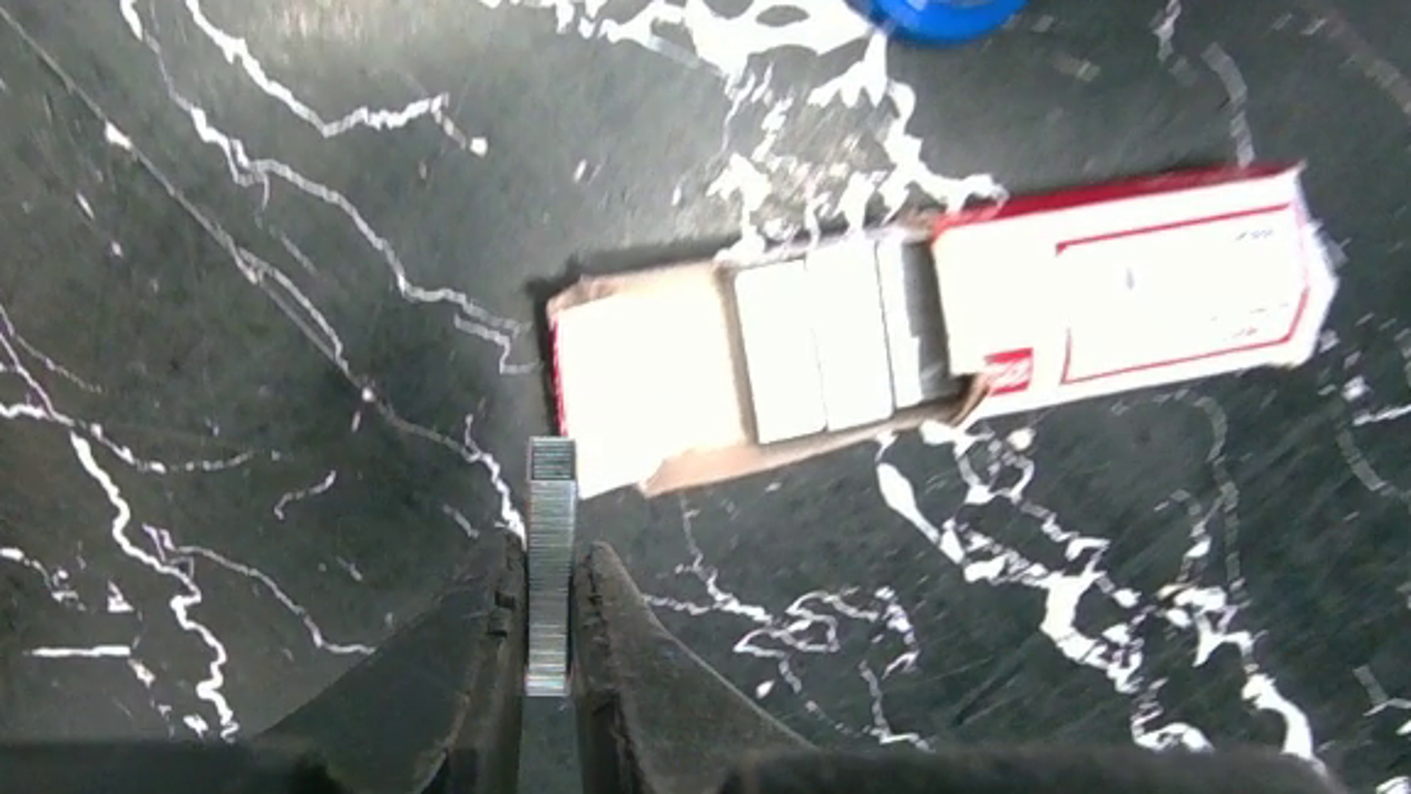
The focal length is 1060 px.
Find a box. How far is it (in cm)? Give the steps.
Position in the image: (1142, 283)
Opposite edges: (558, 398), (1325, 251)
Span in pixels = √((1325 - 558)² + (398 - 251)²) = 781 px
True span ≈ 13.3 cm
Distance from the camera = focal length × true span / span in pixels = 1060 × 13.3 / 781 = 18.1 cm
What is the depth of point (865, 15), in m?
0.181
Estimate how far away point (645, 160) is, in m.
0.184
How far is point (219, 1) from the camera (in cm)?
16.8
